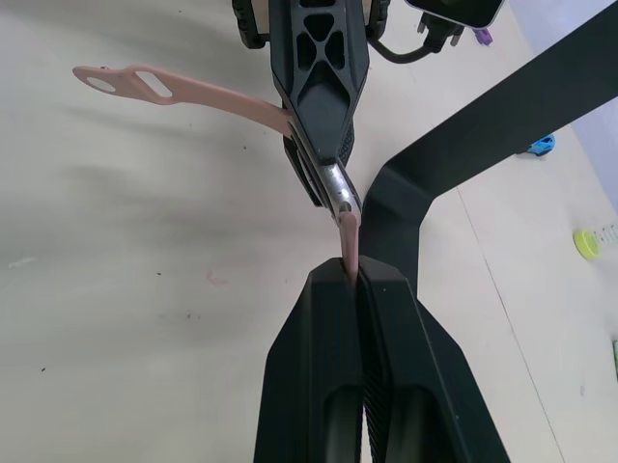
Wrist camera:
| nearest to cam (point column 471, row 392|point column 496, row 127) | point column 471, row 392 |
| nearest to cam (point column 495, row 318|point column 157, row 299) | point column 157, row 299 |
| nearest to cam (point column 574, row 245|point column 525, row 88) | point column 525, row 88 |
| range to point column 590, row 255 | 45.0 cm |
| 3D distance between point column 590, row 255 and point column 157, row 299 | 49.3 cm |
